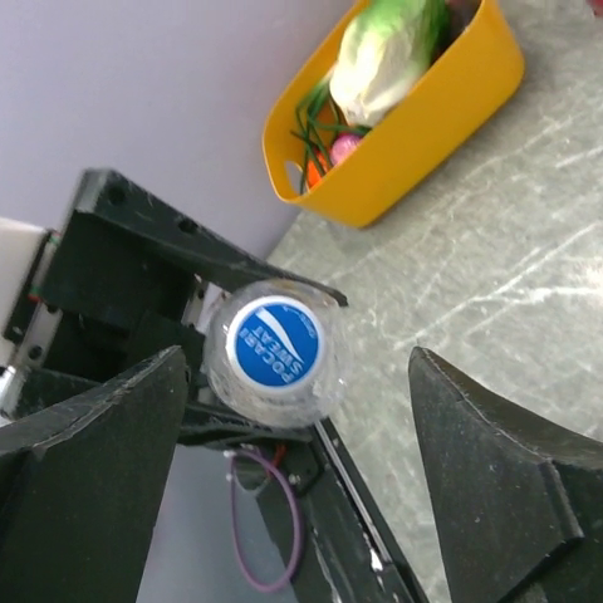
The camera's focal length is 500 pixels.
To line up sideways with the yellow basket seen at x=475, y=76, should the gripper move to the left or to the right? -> right
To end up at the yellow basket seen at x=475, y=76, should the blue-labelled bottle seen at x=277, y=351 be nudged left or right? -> right
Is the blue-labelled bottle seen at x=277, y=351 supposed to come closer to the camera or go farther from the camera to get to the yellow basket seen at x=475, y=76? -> farther
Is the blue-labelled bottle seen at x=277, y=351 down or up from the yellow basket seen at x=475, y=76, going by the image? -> down
